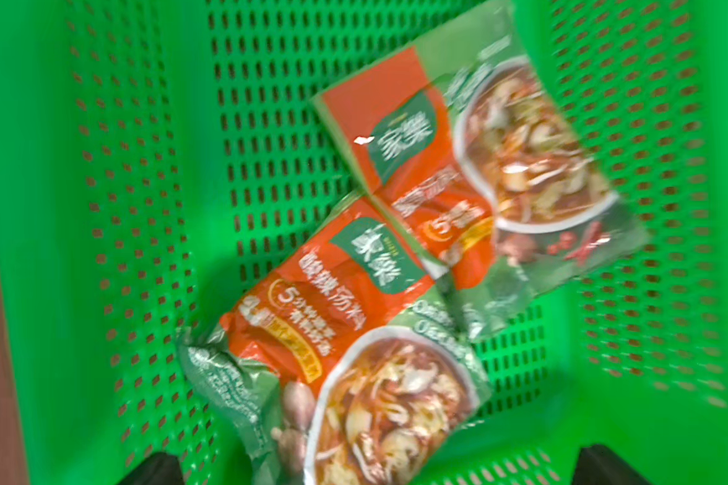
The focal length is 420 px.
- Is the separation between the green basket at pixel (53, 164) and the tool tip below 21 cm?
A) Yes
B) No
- A) Yes
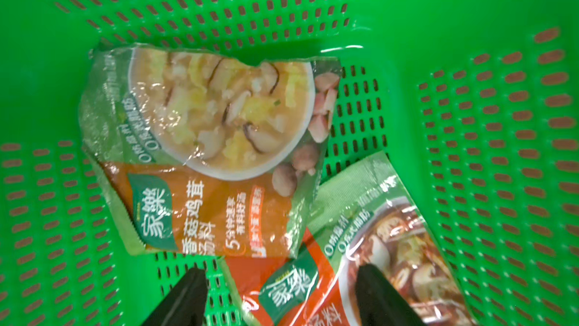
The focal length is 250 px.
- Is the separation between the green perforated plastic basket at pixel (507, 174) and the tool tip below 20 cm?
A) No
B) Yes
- B) Yes
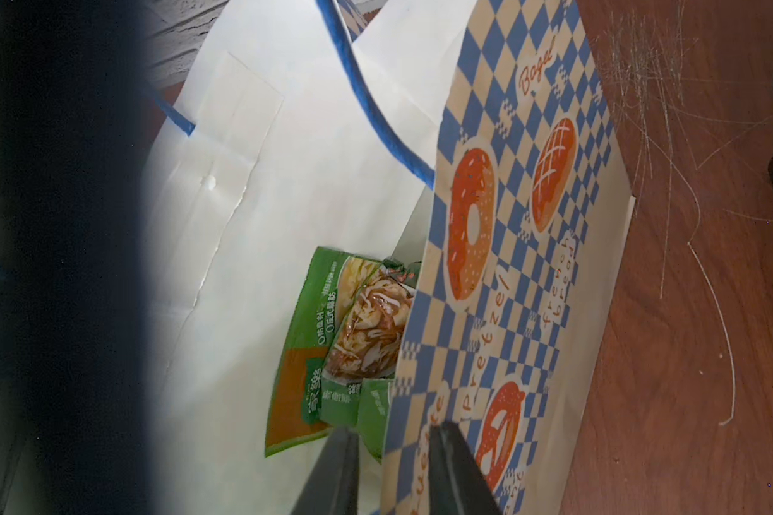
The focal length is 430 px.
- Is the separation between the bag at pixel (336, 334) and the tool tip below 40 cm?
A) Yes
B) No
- A) Yes
